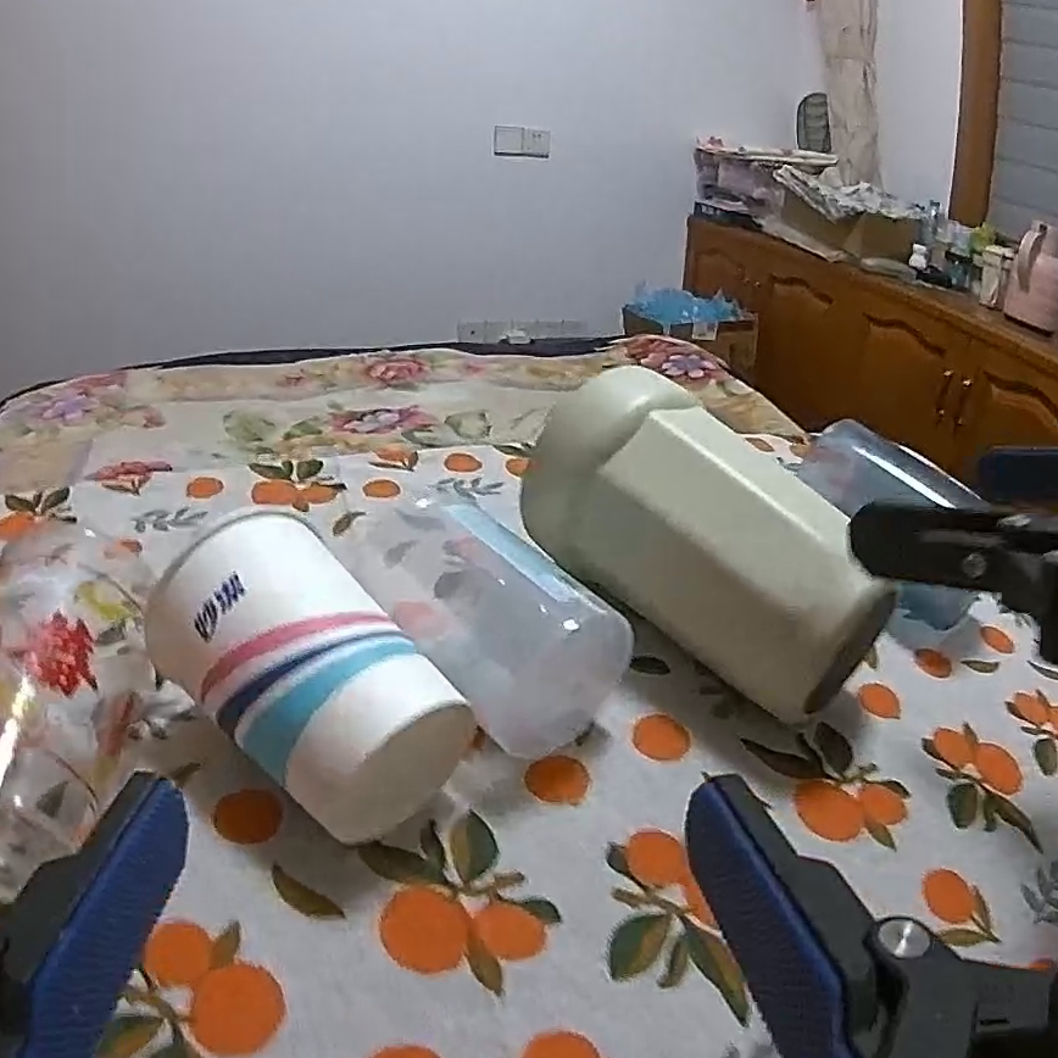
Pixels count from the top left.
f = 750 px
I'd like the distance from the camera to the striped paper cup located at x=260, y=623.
0.196 metres
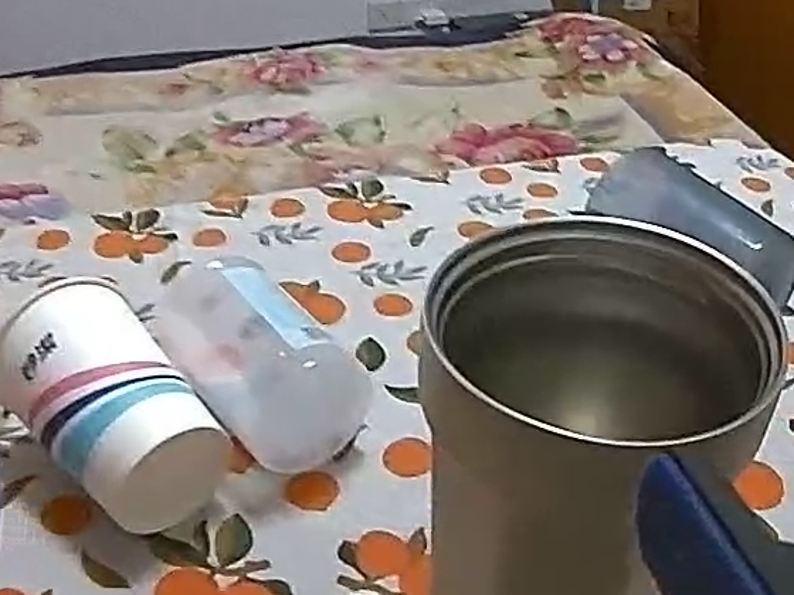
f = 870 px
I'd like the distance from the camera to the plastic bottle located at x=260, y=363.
0.321 metres
